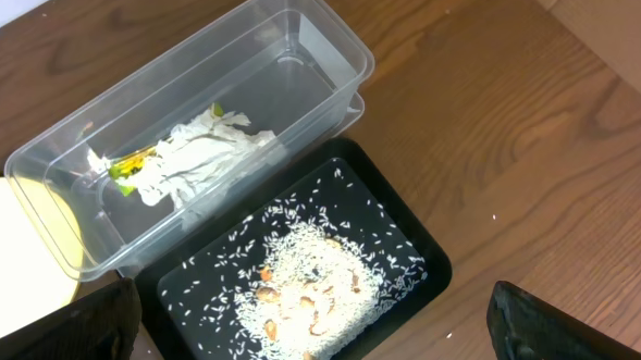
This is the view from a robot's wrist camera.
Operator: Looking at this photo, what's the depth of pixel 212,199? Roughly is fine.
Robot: From the viewpoint of this photo, pixel 212,199 is 34 cm away.
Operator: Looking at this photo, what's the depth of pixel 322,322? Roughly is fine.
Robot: From the viewpoint of this photo, pixel 322,322 is 36 cm away.
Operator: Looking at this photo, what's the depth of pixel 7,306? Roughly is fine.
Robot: From the viewpoint of this photo, pixel 7,306 is 35 cm away.
